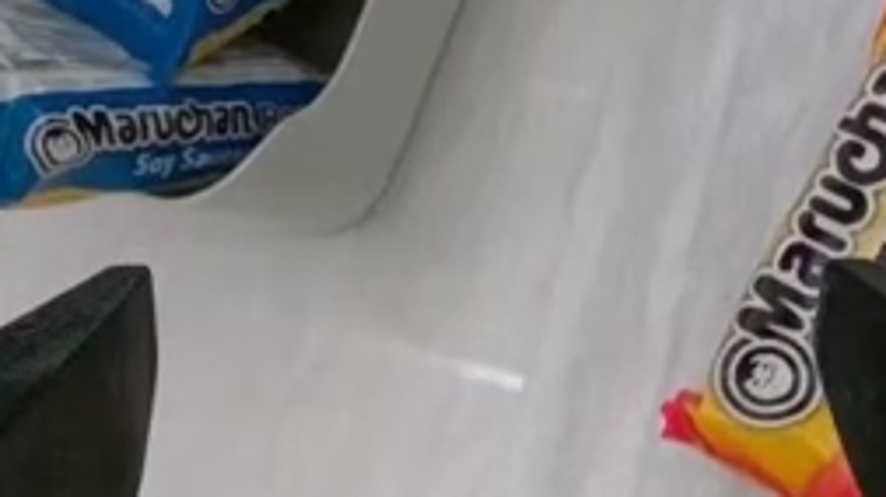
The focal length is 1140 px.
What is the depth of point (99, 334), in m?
0.087
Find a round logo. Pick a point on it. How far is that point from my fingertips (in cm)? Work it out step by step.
Where the fingertips would meet: pixel (499, 320), depth ≈ 11.0 cm
Round logo: pixel (761, 376), depth ≈ 25.0 cm
Ahead = object depth - fingertip depth = 25.0 - 11.0 = 14.0 cm
Right of the fingertips ≈ 7.1 cm
Down from the fingertips ≈ 3.7 cm
Total distance = √(ahead² + right² + down²) = √(14.0² + 7.1² + 3.7²) = 16.1 cm
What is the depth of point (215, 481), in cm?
33.2
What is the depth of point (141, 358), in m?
0.099
